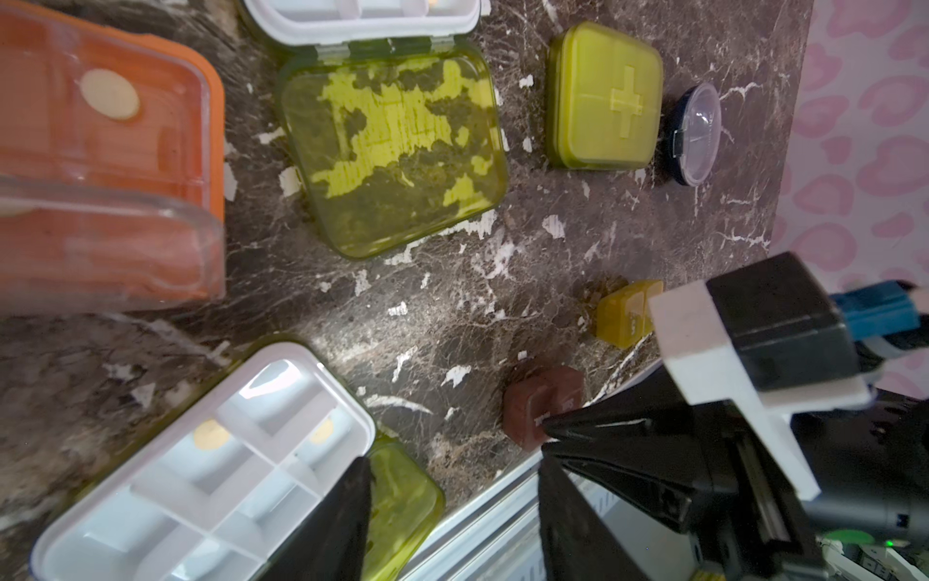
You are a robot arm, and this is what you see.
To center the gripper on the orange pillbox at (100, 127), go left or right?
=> My answer: left.
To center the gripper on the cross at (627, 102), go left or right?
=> My answer: right.
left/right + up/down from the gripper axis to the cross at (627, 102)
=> You'd move 10.8 cm right and 9.4 cm up.
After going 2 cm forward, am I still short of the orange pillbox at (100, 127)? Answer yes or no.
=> Yes
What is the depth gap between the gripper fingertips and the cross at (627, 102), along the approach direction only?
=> That'd be 16.6 cm.
